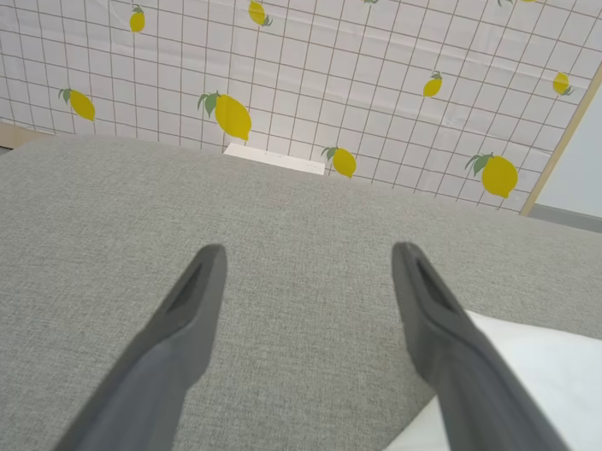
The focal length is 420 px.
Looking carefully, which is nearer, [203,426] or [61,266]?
[203,426]

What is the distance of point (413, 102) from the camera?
0.842 meters

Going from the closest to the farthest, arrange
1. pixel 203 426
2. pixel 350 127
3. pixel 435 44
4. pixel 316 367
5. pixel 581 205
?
pixel 203 426 → pixel 316 367 → pixel 435 44 → pixel 350 127 → pixel 581 205

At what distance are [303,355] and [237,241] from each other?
0.342 ft

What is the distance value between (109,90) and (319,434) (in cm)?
91.4

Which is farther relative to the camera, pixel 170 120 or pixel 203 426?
pixel 170 120

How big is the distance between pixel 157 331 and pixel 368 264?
22.8 cm

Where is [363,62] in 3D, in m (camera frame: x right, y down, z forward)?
(0.122, -0.318, 0.811)

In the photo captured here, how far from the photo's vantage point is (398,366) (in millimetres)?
227

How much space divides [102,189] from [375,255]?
22.2cm

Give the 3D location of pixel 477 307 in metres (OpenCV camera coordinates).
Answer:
(0.118, 0.054, 0.279)

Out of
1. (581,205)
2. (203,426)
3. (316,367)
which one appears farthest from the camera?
(581,205)

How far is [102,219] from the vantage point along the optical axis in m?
0.295

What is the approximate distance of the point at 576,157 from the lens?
1031mm

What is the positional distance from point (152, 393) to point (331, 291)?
201mm

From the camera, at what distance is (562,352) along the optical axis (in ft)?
0.765

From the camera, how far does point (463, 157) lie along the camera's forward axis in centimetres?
89.4

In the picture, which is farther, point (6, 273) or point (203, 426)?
point (6, 273)

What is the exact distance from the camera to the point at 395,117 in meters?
0.864

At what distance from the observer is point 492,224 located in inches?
15.56

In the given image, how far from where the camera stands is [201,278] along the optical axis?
0.317 feet

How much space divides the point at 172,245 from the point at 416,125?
0.706 m

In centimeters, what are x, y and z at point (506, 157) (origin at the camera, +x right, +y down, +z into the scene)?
(43.4, -14.5, 88.3)
